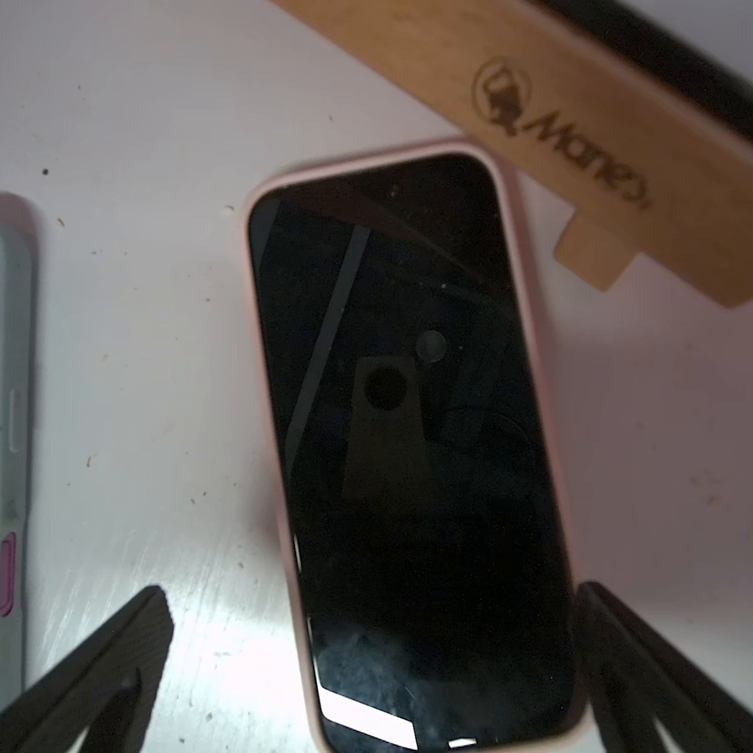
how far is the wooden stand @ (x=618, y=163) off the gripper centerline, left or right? From here, 4.1 cm right.
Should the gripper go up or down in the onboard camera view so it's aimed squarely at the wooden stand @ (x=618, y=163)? Move up in the image.
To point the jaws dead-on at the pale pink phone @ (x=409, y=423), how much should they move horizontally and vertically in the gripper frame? The offset is 1.2 cm right and 2.3 cm up.
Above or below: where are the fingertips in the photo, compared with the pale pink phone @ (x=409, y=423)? The fingertips appear below the pale pink phone @ (x=409, y=423) in the photo.
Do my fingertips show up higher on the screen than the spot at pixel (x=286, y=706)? Yes.
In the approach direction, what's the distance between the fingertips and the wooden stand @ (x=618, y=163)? Approximately 1.5 cm.
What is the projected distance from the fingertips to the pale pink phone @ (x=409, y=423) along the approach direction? About 3.7 cm, forward only.
